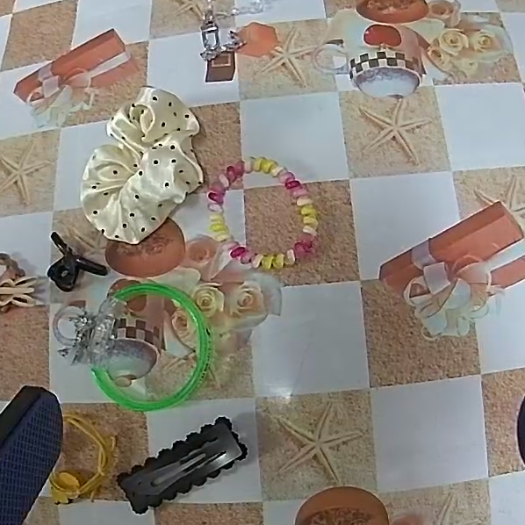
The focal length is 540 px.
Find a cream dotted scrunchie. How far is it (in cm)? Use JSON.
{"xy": [138, 176], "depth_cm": 30.6}
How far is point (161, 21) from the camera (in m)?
0.382
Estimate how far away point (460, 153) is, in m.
0.338
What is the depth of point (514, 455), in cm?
28.4
